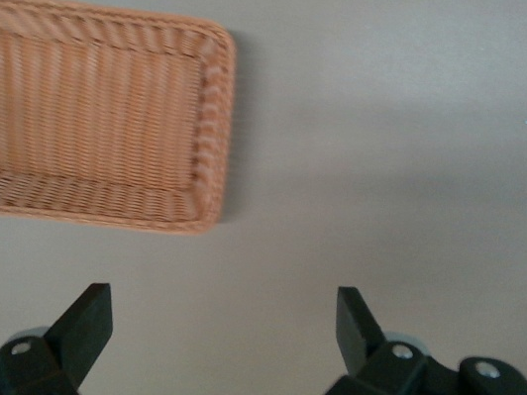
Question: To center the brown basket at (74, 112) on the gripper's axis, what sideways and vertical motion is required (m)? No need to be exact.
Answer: Move the gripper 0.21 meters left and 0.10 meters up.

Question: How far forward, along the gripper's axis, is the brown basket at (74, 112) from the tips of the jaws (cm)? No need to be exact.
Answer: 32 centimeters ahead.

